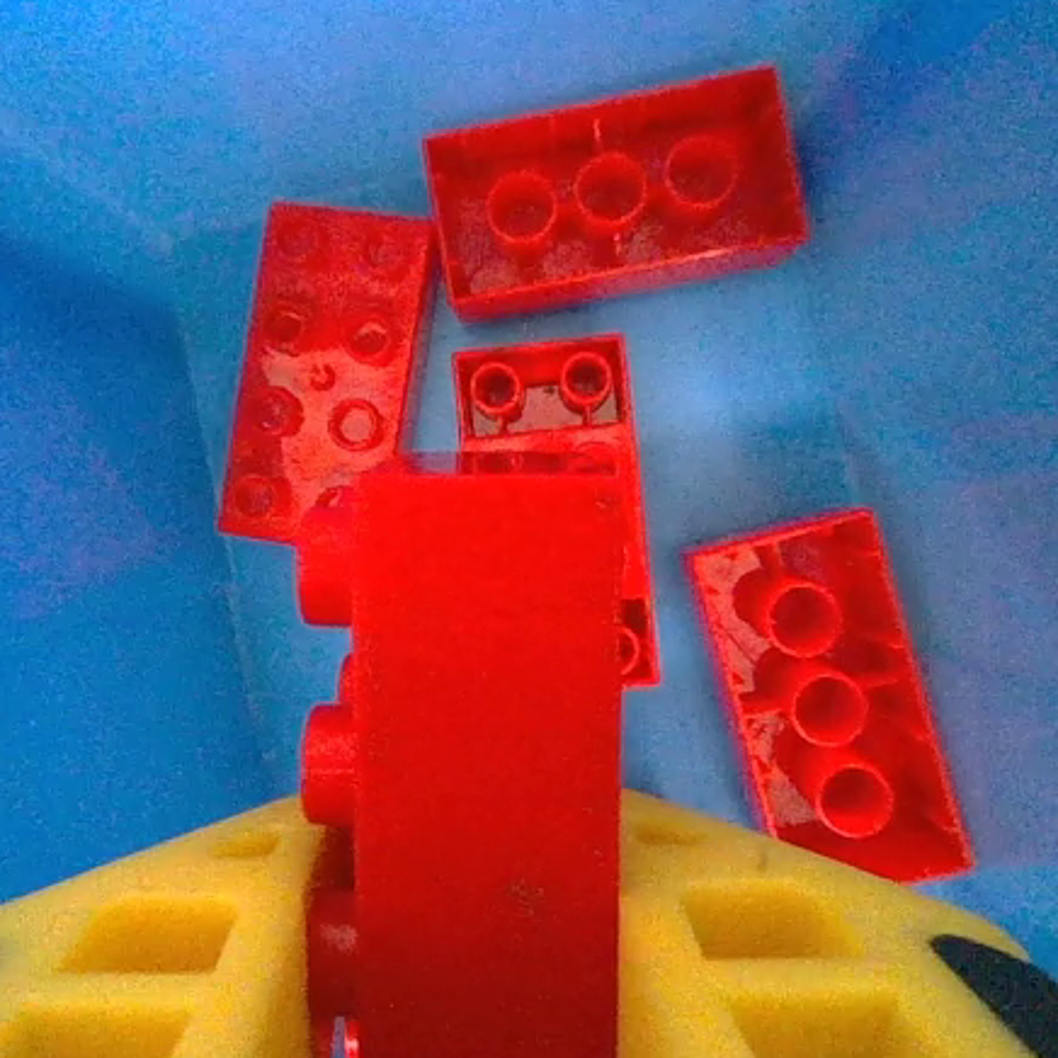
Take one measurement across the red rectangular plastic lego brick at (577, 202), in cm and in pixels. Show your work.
Physical size ≈ 6.3 cm
Edges: (440, 230), (795, 160)
Apparent size = √((795 − 440)² + (230 − 160)²) = 362 px
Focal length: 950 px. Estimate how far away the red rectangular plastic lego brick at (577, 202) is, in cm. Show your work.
Distance from the camera = focal length × physical size ÷ apparent size = 950 × 6.3 ÷ 362 = 16.5 cm
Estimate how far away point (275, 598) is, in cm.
19.5
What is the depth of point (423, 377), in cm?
18.9
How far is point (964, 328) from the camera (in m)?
0.125
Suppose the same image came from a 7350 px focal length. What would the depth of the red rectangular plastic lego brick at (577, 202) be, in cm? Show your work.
Distance from the camera = focal length × physical size ÷ apparent size = 7350 × 6.3 ÷ 362 = 127.9 cm
